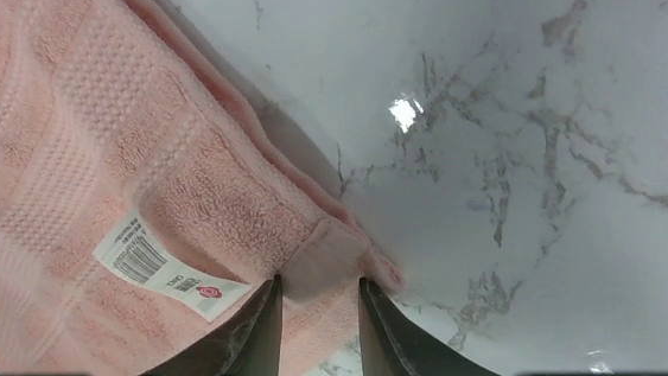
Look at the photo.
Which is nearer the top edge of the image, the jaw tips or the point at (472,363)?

the jaw tips

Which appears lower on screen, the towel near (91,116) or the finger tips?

the finger tips

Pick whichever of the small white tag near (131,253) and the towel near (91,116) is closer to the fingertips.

the small white tag

